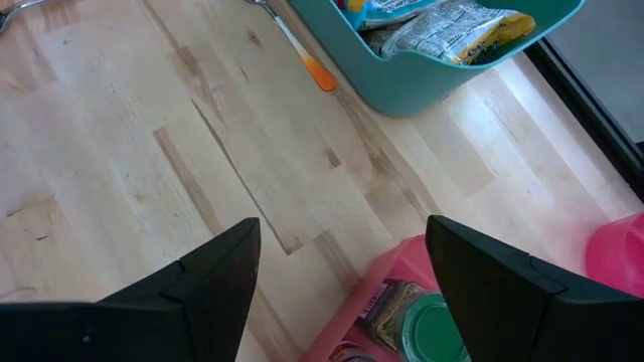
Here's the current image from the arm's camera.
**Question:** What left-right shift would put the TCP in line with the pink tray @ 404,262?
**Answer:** Roughly 5.0 centimeters to the right for the pink tray @ 404,262.

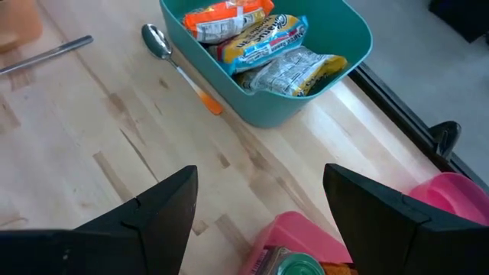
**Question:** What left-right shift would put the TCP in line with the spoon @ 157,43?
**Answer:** Roughly 13.7 centimeters to the left for the spoon @ 157,43.

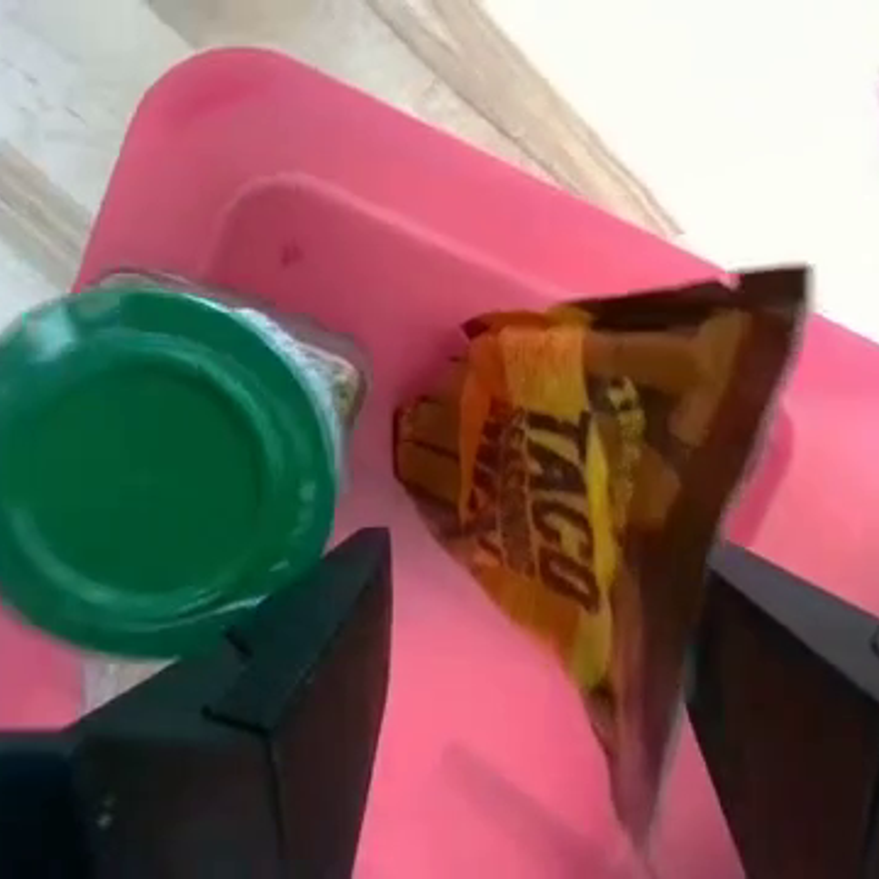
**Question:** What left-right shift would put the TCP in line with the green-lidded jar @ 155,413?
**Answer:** Roughly 4.5 centimeters to the left for the green-lidded jar @ 155,413.

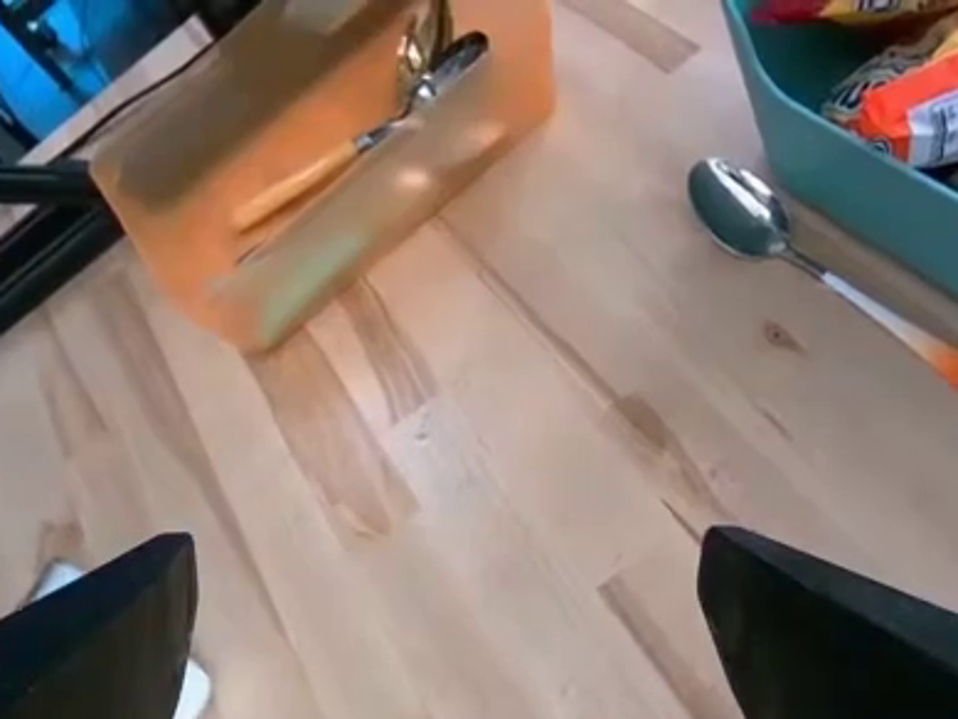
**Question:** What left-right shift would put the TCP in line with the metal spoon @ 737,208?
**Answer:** Roughly 14.2 centimeters to the right for the metal spoon @ 737,208.

